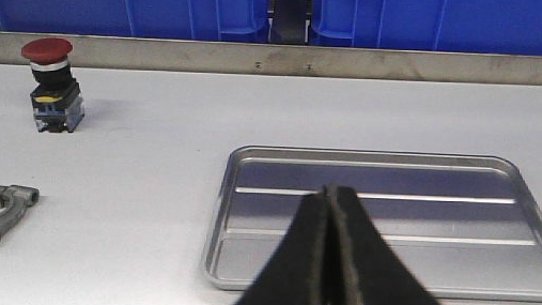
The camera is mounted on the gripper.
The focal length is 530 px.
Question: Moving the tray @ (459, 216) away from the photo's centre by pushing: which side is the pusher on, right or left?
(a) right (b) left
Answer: (b)

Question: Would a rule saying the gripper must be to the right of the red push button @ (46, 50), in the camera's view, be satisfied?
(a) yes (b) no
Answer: (a)

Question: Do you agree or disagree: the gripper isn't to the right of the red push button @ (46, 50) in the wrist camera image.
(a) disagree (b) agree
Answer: (a)

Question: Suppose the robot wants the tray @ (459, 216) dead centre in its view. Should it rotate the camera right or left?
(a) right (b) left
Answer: (a)

